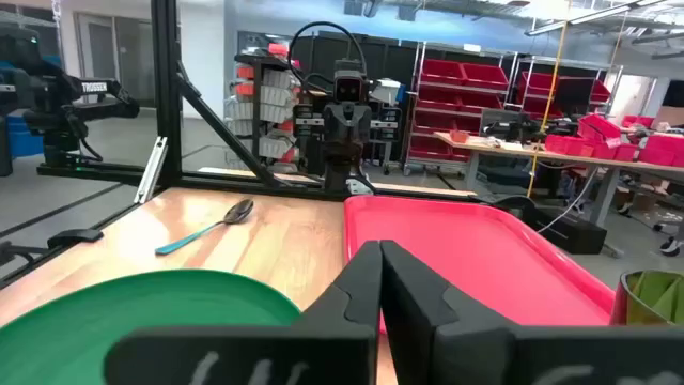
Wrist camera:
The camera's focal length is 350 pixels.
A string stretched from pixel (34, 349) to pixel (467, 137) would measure 2.7 m.
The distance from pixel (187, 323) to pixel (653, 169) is 3.2 m.
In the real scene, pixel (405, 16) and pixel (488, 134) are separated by 2.7 m, point to point.
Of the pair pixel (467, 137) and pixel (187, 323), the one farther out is pixel (467, 137).
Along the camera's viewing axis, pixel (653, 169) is 2.5 m out.
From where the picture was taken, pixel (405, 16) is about 4.6 m away.
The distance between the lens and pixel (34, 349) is 0.3 m.
